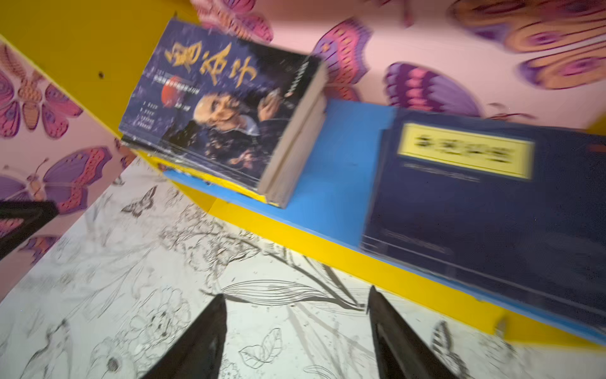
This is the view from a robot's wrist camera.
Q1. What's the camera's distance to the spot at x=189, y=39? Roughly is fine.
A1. 0.25 metres

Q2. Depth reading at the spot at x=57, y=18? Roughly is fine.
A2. 0.20 metres

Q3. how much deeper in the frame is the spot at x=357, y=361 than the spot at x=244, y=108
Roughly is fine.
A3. 0.07 metres

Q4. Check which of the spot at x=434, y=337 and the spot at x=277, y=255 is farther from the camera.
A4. the spot at x=277, y=255

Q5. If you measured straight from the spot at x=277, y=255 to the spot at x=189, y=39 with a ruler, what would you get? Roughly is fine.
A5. 0.32 metres

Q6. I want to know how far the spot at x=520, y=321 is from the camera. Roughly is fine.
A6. 0.25 metres

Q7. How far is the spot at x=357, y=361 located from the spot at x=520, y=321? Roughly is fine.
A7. 0.20 metres

